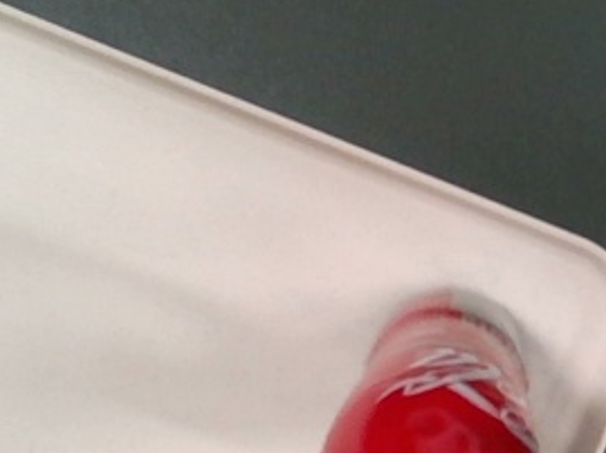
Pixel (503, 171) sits 30.1 centimetres from the camera.
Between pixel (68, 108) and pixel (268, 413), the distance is 13.2 centimetres.
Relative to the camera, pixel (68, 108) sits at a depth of 33.2 centimetres.
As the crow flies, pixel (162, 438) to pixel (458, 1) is 19.0 centimetres.
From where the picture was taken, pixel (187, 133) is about 32.4 centimetres away.
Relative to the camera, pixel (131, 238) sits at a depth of 32.7 centimetres.
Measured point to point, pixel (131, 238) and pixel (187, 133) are 4.3 centimetres apart.
